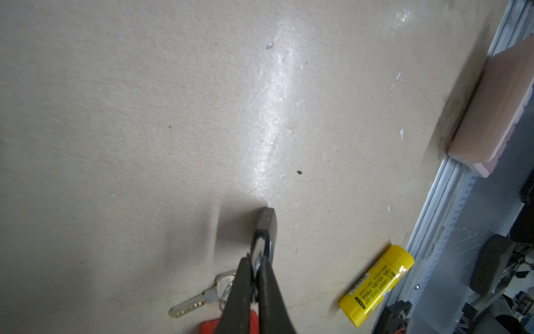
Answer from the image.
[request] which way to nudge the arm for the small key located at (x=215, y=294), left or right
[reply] Left
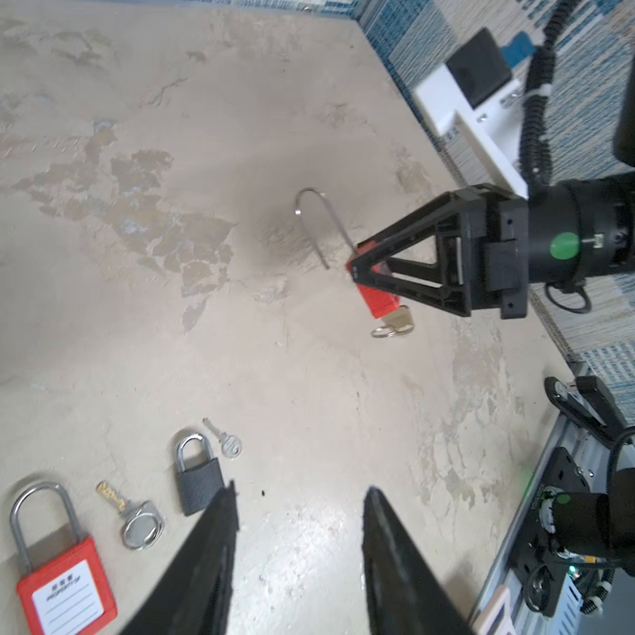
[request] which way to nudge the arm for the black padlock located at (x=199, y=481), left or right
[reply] Left
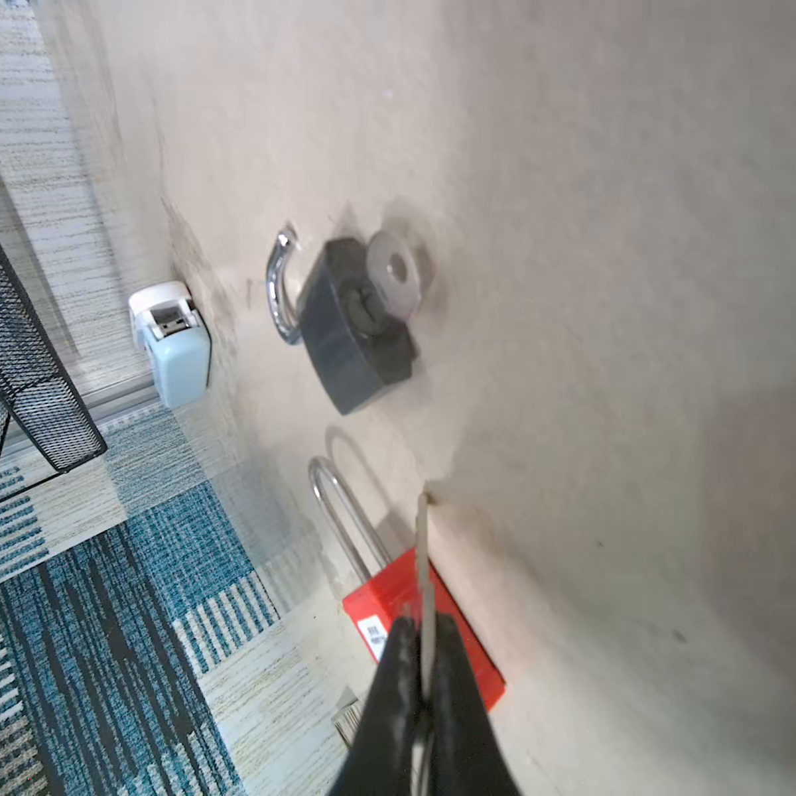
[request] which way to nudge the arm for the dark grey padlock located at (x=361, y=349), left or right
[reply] Left
